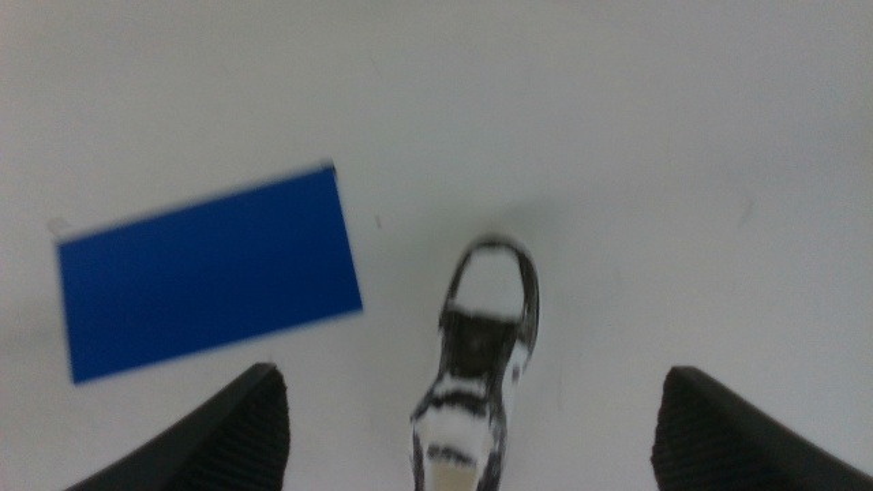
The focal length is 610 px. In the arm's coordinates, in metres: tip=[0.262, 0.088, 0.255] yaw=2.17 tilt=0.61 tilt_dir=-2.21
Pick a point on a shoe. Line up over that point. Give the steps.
Shoe: pixel (478, 367)
Spot straight below the gripper: (540, 397)
Offset right in the image ≈ -0.026 m
Offset up in the image ≈ 0.014 m
Image right, in the arm's axes = (cos(yaw), sin(yaw)) = (cos(2.17), sin(2.17)) = (-0.564, 0.826)
Image up, in the arm's axes = (-sin(yaw), cos(yaw)) = (-0.826, -0.564)
Move = offset right · image right + offset up · image up = -0.026 · (-0.564, 0.826) + 0.014 · (-0.826, -0.564) = (0.003, -0.029) m
Goal = tip + move = (0.262, 0.088) + (0.003, -0.029) = (0.265, 0.059) m
Distance to move = √(0.003² + (-0.029)²) = 0.029 m
Lined up before the move (within 0.02 m)? 0.029 ≥ 0.02, so no
